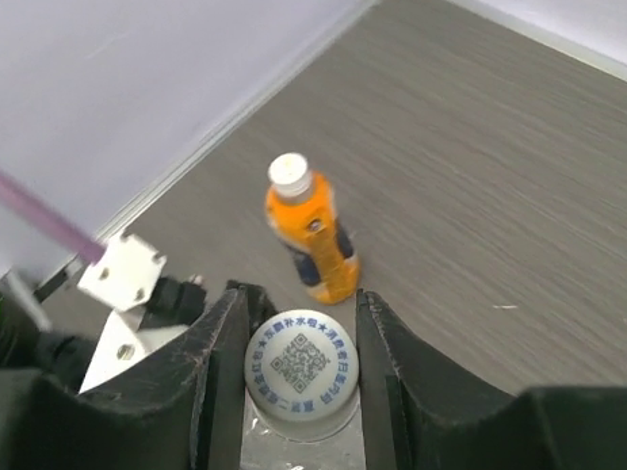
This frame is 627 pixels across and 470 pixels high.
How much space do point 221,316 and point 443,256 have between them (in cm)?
49.5

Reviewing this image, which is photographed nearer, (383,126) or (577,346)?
(577,346)

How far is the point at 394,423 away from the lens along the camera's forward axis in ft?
0.28

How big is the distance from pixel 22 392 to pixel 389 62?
75.6 centimetres

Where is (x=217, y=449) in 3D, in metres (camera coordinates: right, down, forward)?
(-0.017, 0.038, 0.093)

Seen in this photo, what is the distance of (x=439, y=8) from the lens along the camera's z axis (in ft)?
2.52

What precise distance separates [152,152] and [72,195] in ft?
0.41

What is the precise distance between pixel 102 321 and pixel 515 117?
0.56 metres

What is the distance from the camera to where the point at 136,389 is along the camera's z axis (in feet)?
0.26

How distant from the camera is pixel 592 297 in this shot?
1.739 ft

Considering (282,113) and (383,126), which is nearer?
(383,126)

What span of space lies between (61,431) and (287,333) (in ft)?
0.30

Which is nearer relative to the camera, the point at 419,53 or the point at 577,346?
the point at 577,346

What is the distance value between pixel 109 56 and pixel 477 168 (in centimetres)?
45.8

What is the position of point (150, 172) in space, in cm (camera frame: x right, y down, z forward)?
(-23.9, -9.1, 77.9)

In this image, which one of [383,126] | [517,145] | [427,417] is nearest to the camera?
[427,417]

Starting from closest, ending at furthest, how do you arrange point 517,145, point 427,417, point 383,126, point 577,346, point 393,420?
point 427,417
point 393,420
point 577,346
point 517,145
point 383,126

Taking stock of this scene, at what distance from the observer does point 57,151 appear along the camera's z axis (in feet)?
2.15

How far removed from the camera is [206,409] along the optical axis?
83 mm

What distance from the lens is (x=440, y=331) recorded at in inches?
21.57

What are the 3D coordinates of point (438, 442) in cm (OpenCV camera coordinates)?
(1.4, 2.3, 5.8)

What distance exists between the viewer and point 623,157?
59.4cm

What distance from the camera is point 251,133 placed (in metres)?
0.73
